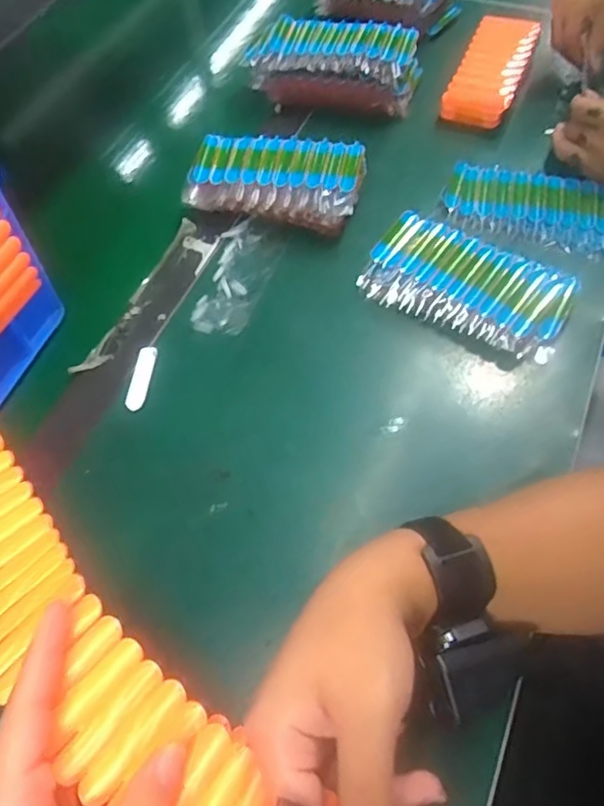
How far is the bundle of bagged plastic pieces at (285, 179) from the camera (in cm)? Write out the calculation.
Edge pixels: (193, 160), (359, 193)
Physical size ≈ 16.1 cm
Apparent size = √((359 - 193)² + (193 - 160)²) = 169 px
Focal length ≈ 610 px
Distance from the camera = focal length × physical size / apparent size = 610 × 16.1 / 169 = 58.1 cm
